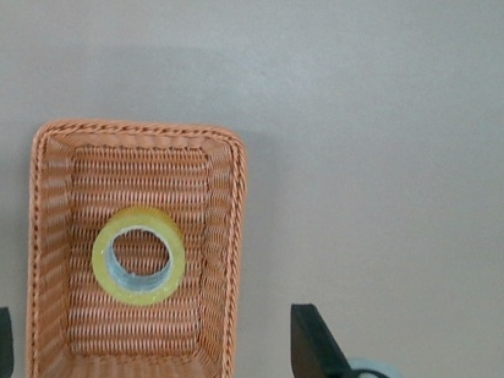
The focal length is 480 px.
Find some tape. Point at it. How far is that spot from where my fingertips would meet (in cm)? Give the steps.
Where the fingertips would meet: pixel (151, 313), depth: about 16.4 cm
Tape: pixel (102, 266), depth: about 55.4 cm
Ahead = object depth - fingertip depth = 55.4 - 16.4 = 39.0 cm
Right of the fingertips: about -8.4 cm
Down from the fingertips: about 8.6 cm
Distance = sqrt(ahead^2 + right^2 + down^2) = sqrt(39.0^2 + (-8.4)^2 + 8.6^2) = 40.8 cm
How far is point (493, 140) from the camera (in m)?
0.600
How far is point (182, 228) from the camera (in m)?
0.596
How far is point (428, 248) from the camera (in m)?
0.609
